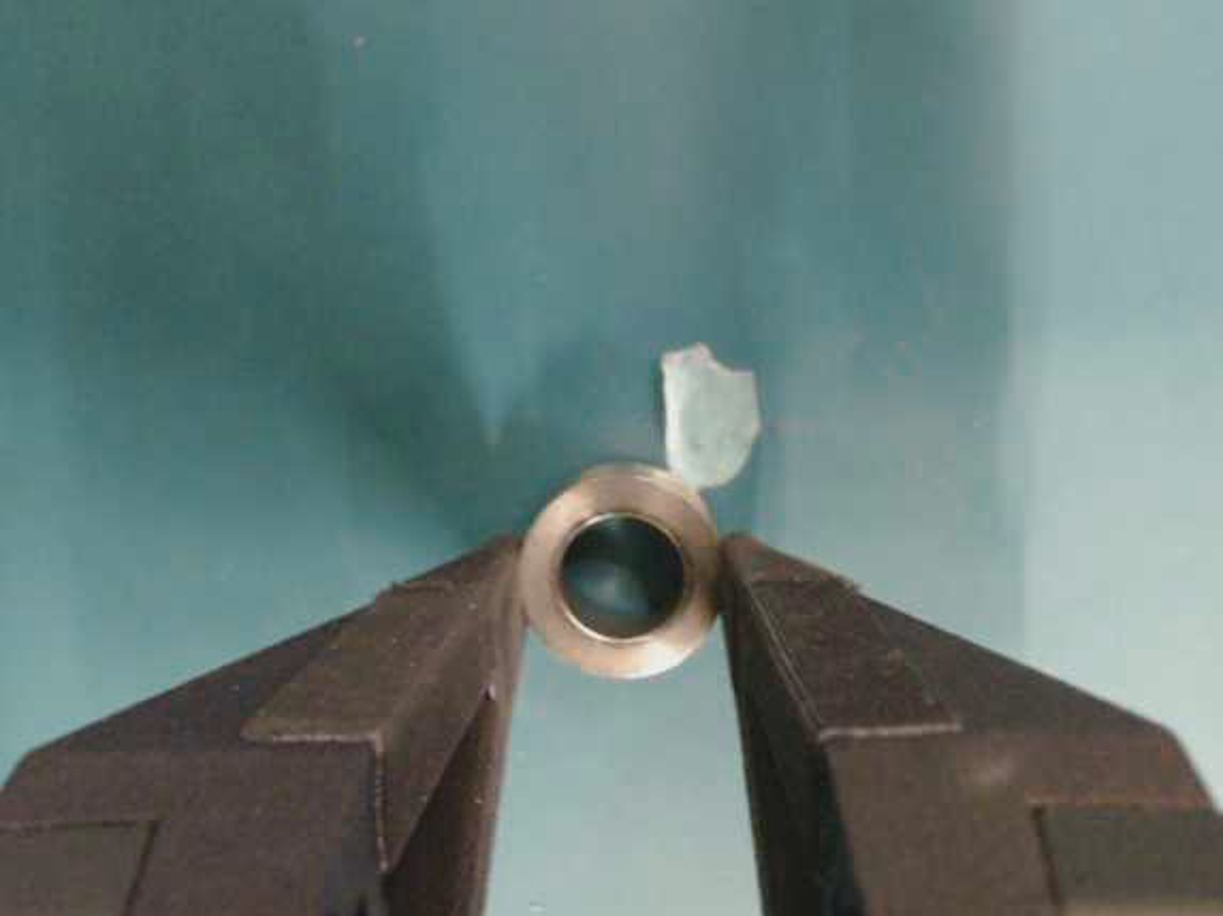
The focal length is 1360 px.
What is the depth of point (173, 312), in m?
0.16
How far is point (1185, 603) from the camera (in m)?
0.17
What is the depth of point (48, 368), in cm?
16.0
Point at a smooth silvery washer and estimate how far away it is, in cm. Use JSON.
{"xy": [652, 496], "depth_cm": 16.5}
